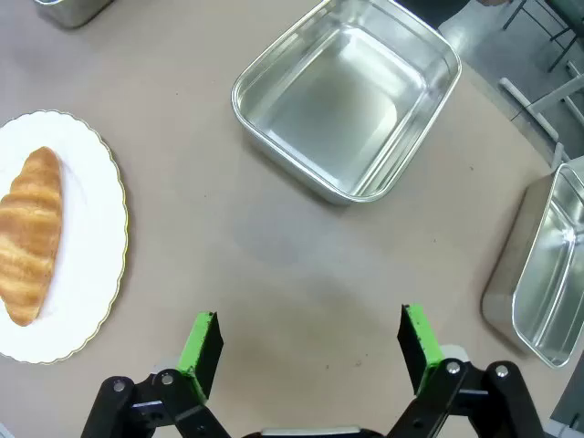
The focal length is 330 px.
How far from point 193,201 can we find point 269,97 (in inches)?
4.20

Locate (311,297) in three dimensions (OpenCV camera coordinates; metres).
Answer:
(0.015, 0.055, 0.252)

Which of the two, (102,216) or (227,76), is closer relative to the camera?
(102,216)

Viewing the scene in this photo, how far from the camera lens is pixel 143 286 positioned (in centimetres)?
23.6

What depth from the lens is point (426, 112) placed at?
9.86 inches

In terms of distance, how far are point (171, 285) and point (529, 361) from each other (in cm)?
37.0

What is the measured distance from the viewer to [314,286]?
0.25 m

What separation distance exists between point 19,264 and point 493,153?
44.0 centimetres

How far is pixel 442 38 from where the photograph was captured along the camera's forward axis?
239 mm

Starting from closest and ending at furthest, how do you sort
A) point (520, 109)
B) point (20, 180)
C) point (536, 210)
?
point (20, 180), point (536, 210), point (520, 109)

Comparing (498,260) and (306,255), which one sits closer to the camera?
(306,255)

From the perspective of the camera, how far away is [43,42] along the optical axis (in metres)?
0.25

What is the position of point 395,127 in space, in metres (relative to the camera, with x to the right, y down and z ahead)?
(0.093, -0.089, 0.278)

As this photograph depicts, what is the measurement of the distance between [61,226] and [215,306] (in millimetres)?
145

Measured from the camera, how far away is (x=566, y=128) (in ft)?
4.73

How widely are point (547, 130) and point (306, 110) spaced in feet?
5.94

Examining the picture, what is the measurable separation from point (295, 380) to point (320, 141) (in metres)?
0.20

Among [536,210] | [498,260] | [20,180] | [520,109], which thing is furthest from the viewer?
[520,109]

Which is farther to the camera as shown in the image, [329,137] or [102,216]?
[329,137]

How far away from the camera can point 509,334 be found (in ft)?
0.77

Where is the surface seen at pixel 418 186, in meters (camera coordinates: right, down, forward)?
(0.111, -0.035, 0.276)

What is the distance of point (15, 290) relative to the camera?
18.6cm

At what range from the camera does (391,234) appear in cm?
26.7
